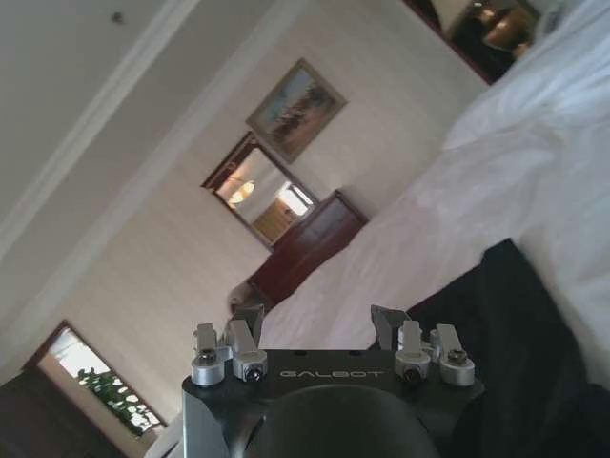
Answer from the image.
Prompt: is pixel (x=273, y=262) behind pixel (x=206, y=218) depth-wise
Response: no

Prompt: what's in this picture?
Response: A tilted view over a gripper of a bedroom-like room, with black fabric lying on white bedding and a dresser, mirror and framed picture by the far wall.

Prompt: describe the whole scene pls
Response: The camera is tilted, looking past a black and silver gripper across white bedding with a piece of black fabric on it. Behind that is a pale wall with a framed painting, a mirror and a reddish-brown wooden dresser. At the lower left there's an opening or frame with green leaves showing.

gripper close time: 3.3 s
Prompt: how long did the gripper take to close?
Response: 3.3 s

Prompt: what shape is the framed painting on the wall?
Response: rectangular

Prompt: In this picture, how far from the camera is the black shirt at (x=505, y=325)?
Response: around 28 cm

